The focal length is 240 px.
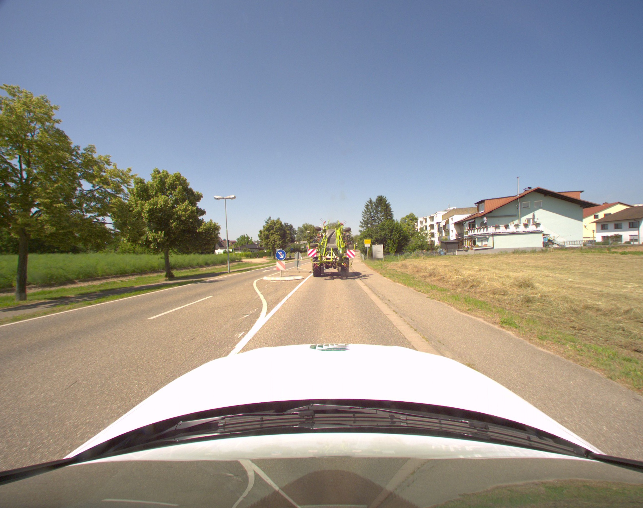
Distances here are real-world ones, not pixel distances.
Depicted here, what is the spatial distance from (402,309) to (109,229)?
14.0 meters

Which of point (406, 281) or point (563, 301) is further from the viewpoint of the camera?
point (406, 281)

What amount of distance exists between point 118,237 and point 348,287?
38.3 ft

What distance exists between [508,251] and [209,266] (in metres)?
41.4

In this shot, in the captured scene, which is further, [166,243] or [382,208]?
[382,208]

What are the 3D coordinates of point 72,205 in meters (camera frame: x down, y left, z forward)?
(-2.09, 11.37, 10.80)

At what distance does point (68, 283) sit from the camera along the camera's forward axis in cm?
1744

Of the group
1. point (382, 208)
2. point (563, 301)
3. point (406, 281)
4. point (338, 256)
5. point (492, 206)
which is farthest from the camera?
point (382, 208)

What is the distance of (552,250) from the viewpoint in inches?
1194

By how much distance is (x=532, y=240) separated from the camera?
106 feet

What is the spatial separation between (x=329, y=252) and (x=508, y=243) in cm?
3122

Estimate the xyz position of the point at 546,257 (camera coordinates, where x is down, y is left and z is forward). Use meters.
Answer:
(0.45, -22.69, 24.70)

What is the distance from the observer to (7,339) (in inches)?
179

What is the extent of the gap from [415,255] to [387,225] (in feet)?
22.1

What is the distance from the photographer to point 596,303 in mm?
6973

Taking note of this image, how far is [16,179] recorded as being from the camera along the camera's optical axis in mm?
9265

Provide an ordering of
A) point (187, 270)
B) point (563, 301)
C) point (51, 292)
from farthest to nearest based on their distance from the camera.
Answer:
point (187, 270)
point (51, 292)
point (563, 301)

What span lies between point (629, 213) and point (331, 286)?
80.0 meters

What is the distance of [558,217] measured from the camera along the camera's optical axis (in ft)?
117

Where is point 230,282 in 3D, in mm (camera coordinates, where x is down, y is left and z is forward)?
(1636, 5262, 13276)

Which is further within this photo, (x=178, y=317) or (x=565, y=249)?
(x=565, y=249)

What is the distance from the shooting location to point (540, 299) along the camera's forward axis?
23.4 ft

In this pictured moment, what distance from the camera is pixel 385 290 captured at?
30.8ft
